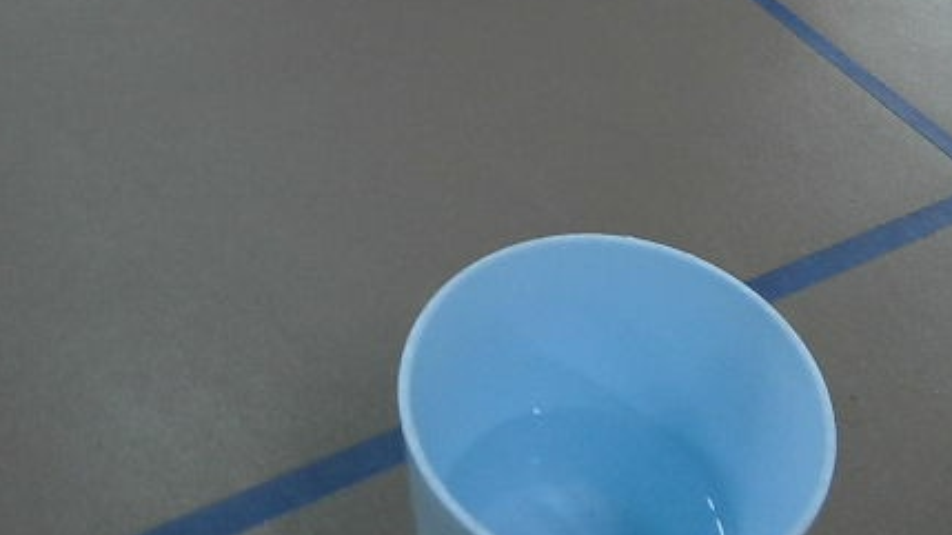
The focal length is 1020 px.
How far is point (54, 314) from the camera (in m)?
0.284
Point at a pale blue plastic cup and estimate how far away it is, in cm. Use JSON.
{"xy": [620, 416], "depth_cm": 23.0}
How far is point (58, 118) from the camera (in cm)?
34.8
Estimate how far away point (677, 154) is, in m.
0.371
